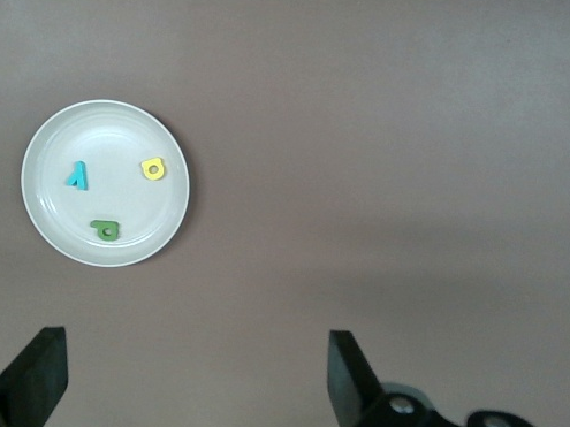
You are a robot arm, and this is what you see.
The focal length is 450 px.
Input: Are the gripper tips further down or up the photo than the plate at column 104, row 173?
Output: The gripper tips are further down in the photo.
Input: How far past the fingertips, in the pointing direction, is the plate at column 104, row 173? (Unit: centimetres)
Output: Approximately 38.1 centimetres.
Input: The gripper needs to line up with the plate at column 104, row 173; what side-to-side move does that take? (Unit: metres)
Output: Approximately 0.139 metres to the left.
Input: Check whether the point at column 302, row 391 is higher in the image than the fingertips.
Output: No.
